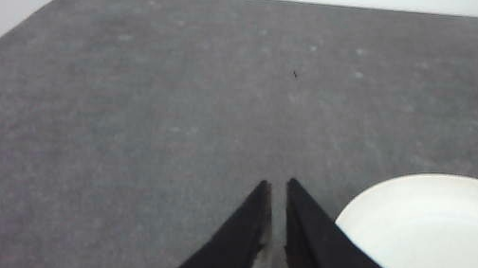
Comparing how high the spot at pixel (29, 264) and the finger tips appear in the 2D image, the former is lower.
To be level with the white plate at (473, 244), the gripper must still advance 13.5 cm.
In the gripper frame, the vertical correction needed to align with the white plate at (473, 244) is 13.2 cm down.
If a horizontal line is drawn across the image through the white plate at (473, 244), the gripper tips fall above it.
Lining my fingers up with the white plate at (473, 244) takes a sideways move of 13.1 cm to the right.
